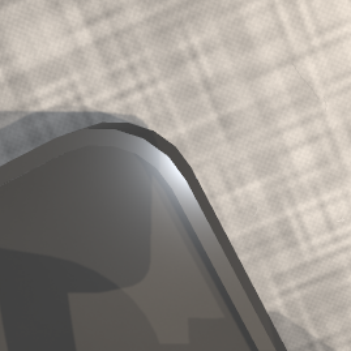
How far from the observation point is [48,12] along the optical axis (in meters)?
0.167

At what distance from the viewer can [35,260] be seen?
0.583 ft

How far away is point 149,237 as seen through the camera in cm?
17.3

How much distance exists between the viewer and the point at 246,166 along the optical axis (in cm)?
16.9

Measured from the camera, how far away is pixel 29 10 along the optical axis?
0.168 m

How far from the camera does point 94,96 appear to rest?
170mm

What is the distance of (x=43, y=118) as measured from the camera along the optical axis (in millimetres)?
173

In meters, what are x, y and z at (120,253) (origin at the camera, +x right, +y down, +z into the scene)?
(-0.017, 0.024, 0.175)

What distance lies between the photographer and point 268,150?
16.8 cm

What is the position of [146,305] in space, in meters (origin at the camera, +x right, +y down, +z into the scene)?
(-0.009, 0.042, 0.177)

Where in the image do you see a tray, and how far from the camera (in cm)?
(54, 329), 18.1 cm
